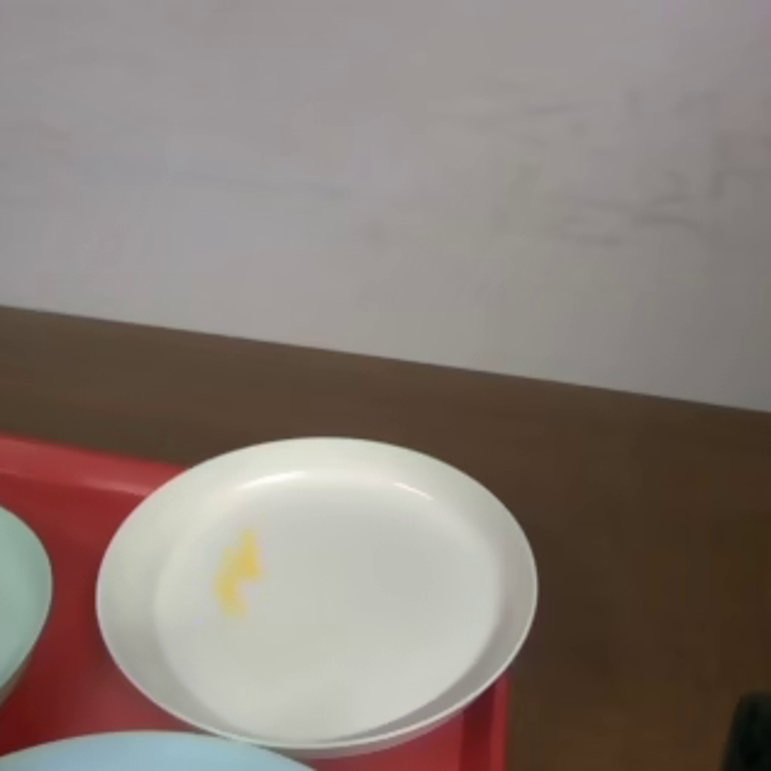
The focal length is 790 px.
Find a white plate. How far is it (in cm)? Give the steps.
Pixel: (318, 584)
Edge pixels: (98, 597), (535, 597)
Size in the image = 535 - 98 = 437 px
Actual size: about 18.3 cm
Distance = focal length * actual size / size in the image = 790 * 18.3 / 437 = 33.1 cm
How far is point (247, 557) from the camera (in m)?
0.371
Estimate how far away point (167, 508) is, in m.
0.379
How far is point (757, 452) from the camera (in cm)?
54.3
